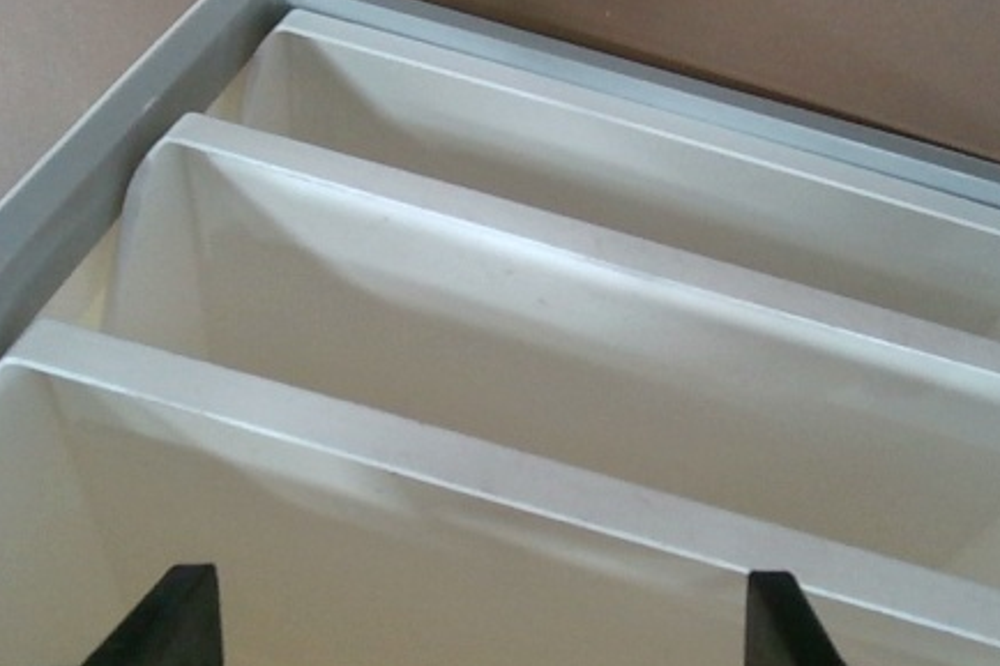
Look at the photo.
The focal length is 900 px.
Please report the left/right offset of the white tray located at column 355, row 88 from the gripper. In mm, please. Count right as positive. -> -47
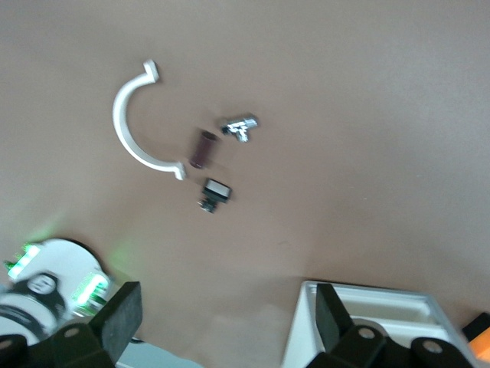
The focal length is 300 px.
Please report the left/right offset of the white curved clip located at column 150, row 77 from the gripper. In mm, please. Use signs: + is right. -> -141
